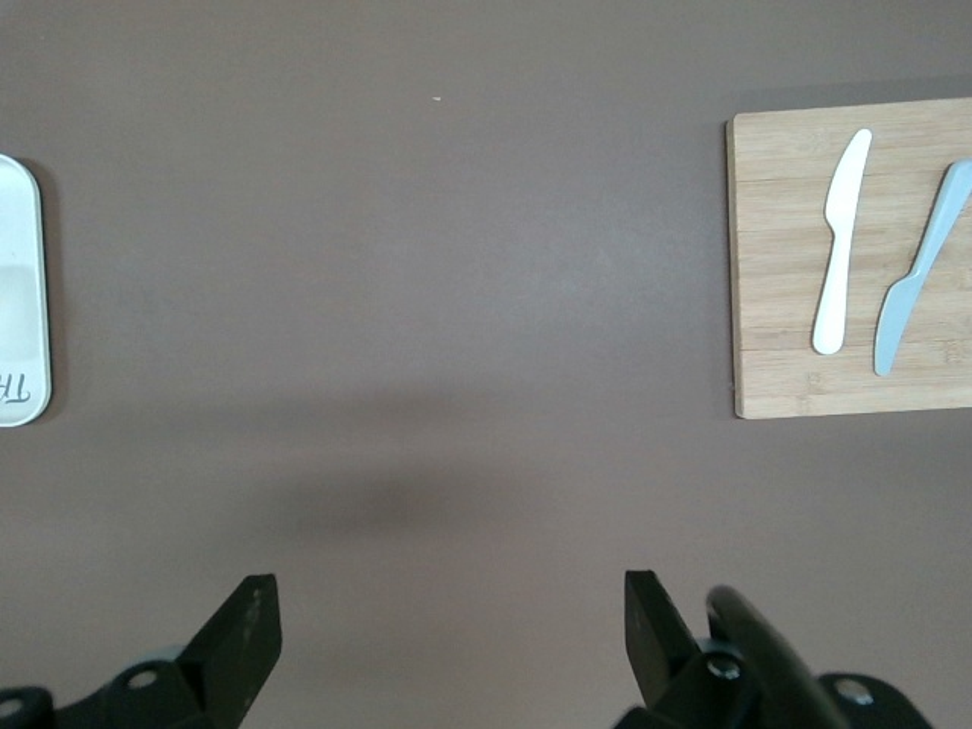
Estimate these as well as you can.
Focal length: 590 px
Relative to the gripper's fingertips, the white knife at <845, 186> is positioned 28.7 cm to the right, 16.5 cm up and 30.2 cm forward.
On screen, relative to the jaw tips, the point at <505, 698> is lower.
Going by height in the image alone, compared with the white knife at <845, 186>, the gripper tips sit lower.
